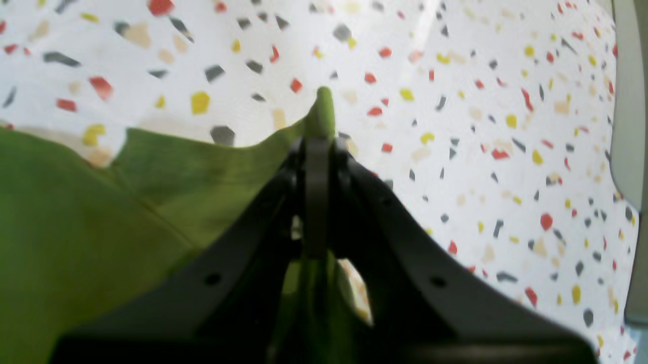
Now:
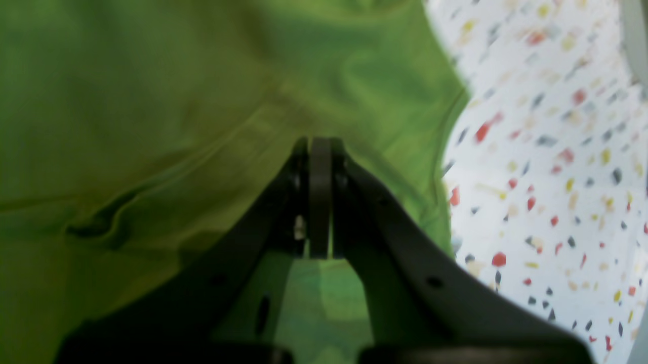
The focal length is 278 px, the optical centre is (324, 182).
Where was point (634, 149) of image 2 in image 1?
[607, 280]
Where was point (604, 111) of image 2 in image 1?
[573, 238]
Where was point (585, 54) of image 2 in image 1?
[550, 175]
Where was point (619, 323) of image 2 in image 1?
out of view
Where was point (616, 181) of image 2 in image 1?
[589, 319]
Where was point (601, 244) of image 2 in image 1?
out of view
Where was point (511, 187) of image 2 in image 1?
hidden
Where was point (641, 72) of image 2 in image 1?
[611, 192]
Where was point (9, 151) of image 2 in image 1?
out of view
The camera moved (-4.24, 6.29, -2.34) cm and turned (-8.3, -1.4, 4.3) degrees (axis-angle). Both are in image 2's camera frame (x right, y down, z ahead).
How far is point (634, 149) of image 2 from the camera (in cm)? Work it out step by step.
Match in image 1: (607, 280)
Lens distortion: small
Without the rotation = (607, 280) rotated by (8.3, 1.4, -4.3) degrees = (616, 217)
Parallax in y = 217 - 149 = 68 px
Pixels from centre = 217 - 182 = 35 px
Depth = (focal length · move down - pixels from centre · move ahead) / parallax = (278 · 6.29 - 35 · (-2.34)) / 68 = (1748.62 - (-81.9)) / 68 = 1830.52 / 68 = 26.9 cm
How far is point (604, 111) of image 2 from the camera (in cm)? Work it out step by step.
Match in image 1: (573, 238)
Lens distortion: small
Without the rotation = (573, 238) rotated by (8.3, 1.4, -4.3) degrees = (584, 179)
Parallax in y = 179 - 111 = 68 px
Pixels from centre = 179 - 182 = -3 px
Depth = (focal length · move down - pixels from centre · move ahead) / parallax = (278 · 6.29 - (-3) · (-2.34)) / 68 = (1748.62 - 7.02) / 68 = 1741.6 / 68 = 25.6 cm
